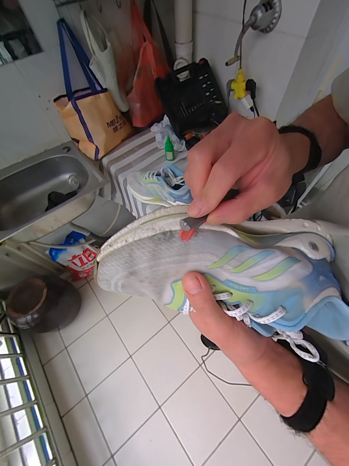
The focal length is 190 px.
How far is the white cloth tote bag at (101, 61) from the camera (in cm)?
75.6
